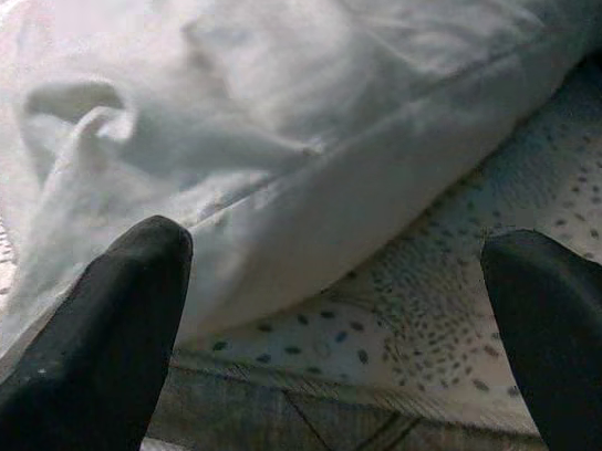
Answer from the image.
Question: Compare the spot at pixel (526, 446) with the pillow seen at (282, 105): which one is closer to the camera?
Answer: the pillow seen at (282, 105)

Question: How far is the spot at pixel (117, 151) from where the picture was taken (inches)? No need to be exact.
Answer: 6 in

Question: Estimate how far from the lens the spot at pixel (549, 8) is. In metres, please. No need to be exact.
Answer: 0.30 m

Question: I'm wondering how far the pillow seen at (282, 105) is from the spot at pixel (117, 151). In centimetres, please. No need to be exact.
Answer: 6 cm

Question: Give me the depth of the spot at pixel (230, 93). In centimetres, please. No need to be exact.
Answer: 17 cm

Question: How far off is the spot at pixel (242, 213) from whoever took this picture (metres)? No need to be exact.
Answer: 0.15 m

